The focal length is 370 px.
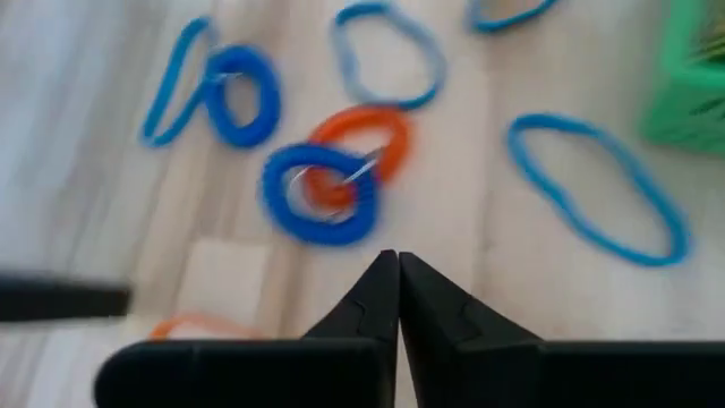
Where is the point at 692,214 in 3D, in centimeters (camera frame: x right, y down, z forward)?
(12.0, 0.3, 13.3)

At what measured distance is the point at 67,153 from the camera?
0.22m

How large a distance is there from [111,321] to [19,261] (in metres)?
0.08

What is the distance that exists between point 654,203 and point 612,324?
1.91 inches

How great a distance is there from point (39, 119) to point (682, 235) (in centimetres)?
34.4

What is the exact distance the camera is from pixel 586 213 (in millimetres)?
142

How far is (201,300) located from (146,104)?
0.12 metres

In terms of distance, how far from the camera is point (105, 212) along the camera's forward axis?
0.650 ft

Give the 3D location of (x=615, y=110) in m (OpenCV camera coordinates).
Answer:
(0.103, -0.040, 0.149)

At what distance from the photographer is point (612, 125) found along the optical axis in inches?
5.82

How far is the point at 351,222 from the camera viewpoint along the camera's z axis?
16.0 centimetres

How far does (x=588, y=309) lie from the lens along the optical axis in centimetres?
13.3

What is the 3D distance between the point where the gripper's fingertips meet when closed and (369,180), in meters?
0.06

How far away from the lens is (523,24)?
169mm

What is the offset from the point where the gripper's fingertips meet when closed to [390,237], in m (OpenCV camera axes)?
(0.001, -0.006, 0.048)

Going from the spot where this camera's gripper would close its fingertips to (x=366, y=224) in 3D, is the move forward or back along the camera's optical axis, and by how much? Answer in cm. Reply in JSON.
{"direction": "forward", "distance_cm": 4.8}

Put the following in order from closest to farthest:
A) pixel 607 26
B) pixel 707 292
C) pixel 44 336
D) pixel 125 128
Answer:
pixel 707 292 < pixel 607 26 < pixel 44 336 < pixel 125 128

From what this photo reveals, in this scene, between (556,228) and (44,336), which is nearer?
(556,228)

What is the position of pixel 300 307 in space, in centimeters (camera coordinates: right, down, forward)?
(-2.8, 4.3, 15.9)

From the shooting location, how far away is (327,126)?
178mm

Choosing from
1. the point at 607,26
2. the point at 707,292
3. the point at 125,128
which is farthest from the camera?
the point at 125,128

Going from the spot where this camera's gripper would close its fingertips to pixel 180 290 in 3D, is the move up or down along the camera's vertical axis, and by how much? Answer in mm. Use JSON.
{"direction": "down", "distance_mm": 21}

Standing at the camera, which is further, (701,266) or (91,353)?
(91,353)

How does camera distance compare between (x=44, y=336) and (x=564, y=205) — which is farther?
(x=44, y=336)

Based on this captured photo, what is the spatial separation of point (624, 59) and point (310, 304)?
0.17 meters

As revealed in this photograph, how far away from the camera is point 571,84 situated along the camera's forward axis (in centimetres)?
15.7

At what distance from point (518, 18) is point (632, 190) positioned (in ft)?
0.30
